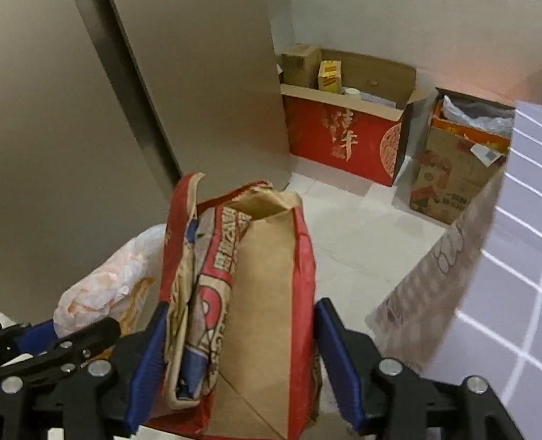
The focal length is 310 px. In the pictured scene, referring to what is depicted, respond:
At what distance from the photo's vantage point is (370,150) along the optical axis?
3.346ft

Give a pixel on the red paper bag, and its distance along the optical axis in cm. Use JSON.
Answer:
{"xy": [254, 305], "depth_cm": 10.8}

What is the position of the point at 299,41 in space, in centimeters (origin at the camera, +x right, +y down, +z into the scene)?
(12.6, -70.5, 108.7)

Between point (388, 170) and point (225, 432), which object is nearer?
point (225, 432)

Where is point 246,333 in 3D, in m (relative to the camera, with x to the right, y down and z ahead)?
(-0.008, 0.039, 0.103)

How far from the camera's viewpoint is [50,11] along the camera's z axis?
274 millimetres

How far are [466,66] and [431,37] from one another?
147 mm

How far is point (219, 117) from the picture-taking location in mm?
679

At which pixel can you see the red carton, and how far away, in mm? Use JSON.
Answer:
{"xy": [346, 133], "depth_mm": 1024}

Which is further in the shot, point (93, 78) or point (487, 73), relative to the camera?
point (487, 73)

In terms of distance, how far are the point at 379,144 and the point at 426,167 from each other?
18.8 cm

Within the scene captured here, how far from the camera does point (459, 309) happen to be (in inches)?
4.06

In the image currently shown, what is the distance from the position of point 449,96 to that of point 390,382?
3.112 feet

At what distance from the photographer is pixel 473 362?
8.9 centimetres

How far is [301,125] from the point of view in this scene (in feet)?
3.597

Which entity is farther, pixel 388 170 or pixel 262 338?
pixel 388 170

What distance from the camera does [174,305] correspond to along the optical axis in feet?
0.327

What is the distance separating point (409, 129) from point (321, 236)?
21.69 inches

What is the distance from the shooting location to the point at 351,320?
795 millimetres
